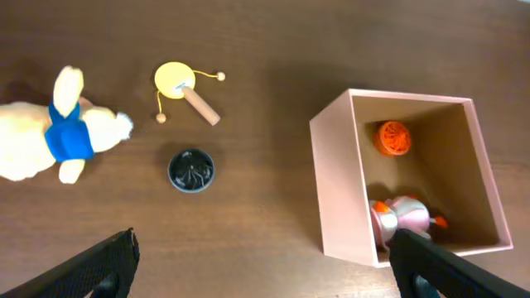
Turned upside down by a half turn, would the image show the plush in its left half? No
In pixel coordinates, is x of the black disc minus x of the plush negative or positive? Positive
